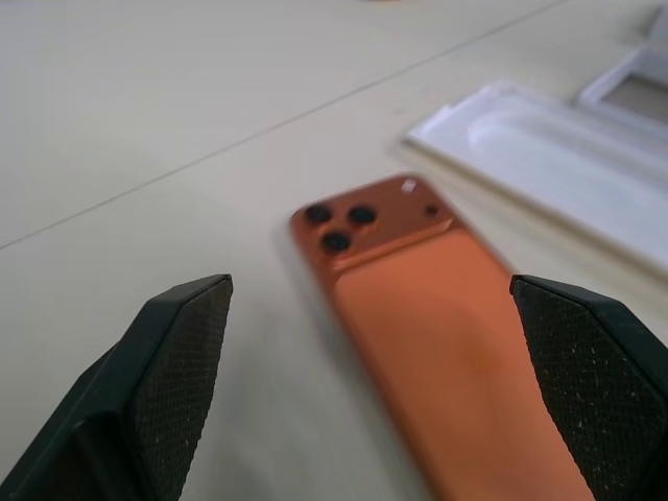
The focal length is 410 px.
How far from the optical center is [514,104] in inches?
10.50

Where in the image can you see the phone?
(438, 312)

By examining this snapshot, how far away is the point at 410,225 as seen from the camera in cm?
18.8

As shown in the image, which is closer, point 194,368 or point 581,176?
point 194,368

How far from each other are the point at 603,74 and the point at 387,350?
278 mm

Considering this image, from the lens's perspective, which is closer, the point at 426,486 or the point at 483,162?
the point at 426,486

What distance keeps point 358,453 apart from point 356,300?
0.187 ft

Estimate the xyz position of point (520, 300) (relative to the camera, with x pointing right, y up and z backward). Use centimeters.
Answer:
(4.4, -1.2, -9.7)

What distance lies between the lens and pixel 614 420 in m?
0.065

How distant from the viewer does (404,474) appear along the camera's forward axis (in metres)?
0.119

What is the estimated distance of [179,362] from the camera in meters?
0.070

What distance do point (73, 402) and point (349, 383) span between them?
98mm

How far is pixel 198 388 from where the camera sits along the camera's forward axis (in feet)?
0.260

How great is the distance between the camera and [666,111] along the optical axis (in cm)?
25.7

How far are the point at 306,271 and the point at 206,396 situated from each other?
104 millimetres

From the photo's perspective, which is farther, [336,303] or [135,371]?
[336,303]

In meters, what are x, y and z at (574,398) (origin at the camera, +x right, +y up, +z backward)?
(0.045, -0.028, -0.076)

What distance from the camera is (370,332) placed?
0.151 metres
